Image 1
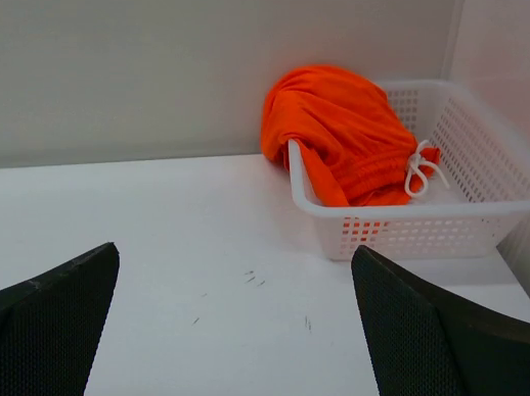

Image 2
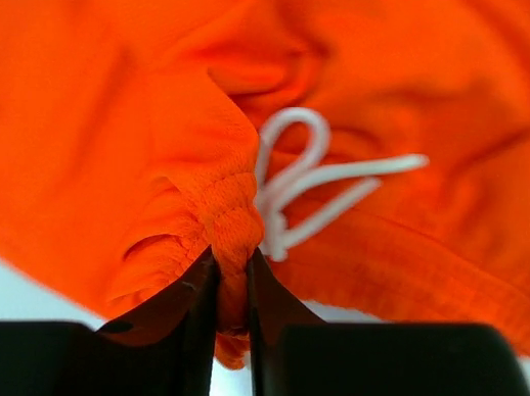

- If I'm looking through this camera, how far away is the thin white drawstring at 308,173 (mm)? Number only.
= 179
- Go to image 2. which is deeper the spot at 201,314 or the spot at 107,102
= spot at 107,102
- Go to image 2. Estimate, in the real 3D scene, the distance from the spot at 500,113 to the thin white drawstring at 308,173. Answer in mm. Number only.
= 88
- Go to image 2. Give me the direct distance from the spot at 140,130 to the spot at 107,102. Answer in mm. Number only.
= 20
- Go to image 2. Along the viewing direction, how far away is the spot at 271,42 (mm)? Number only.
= 169
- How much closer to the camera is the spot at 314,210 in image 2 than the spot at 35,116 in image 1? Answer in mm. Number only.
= 524
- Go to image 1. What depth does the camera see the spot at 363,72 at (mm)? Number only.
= 679
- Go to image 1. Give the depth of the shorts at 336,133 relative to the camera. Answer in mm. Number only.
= 564
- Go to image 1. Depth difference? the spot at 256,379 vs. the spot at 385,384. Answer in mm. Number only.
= 253
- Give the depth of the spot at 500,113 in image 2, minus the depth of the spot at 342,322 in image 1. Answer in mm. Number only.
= -235
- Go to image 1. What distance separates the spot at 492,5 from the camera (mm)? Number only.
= 532
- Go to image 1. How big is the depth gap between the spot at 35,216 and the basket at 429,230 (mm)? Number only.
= 167
